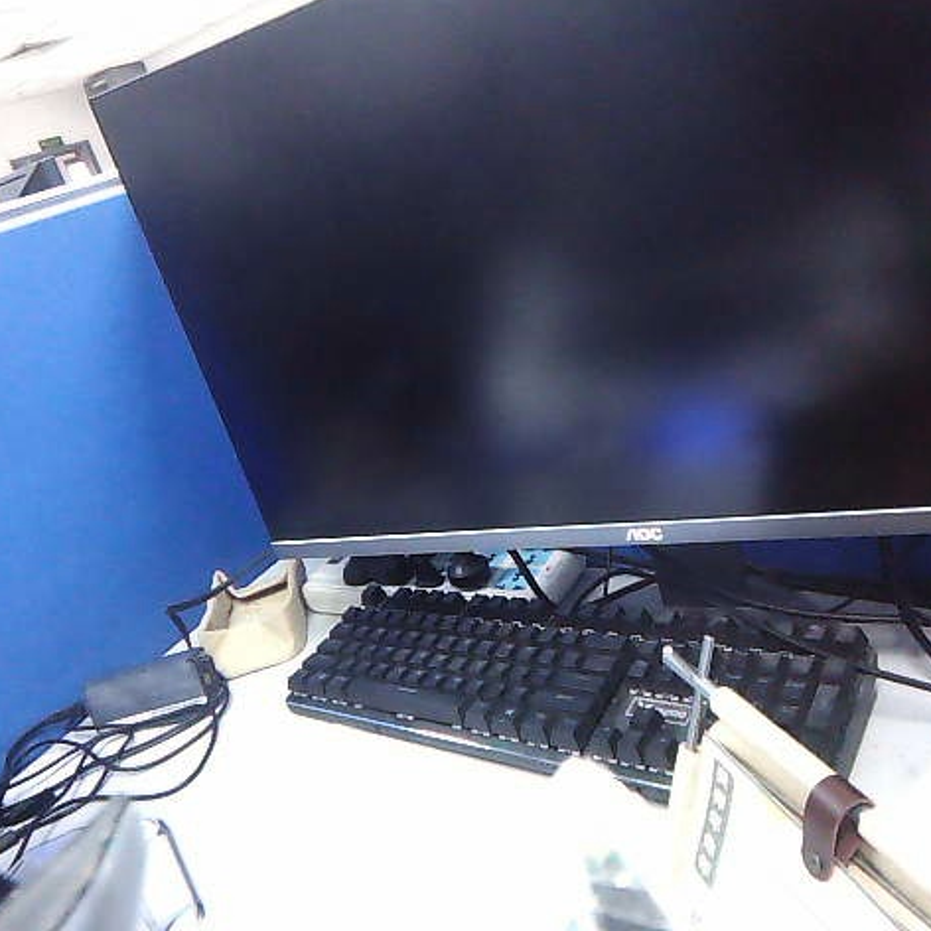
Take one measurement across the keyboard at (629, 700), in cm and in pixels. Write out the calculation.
Actual size ≈ 43.2 cm
Opposite edges: (293, 676), (865, 718)
Size in the image = √((865 − 293)² + (718 − 676)²) = 574 px
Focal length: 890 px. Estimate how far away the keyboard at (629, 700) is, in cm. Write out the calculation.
Distance = focal length × actual size / size in the image = 890 × 43.2 / 574 = 67.0 cm
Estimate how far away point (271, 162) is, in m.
0.569
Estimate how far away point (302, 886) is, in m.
0.578
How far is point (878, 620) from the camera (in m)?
0.618
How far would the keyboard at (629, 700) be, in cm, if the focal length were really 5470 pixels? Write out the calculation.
Distance = focal length × actual size / size in the image = 5470 × 43.2 / 574 = 411.7 cm
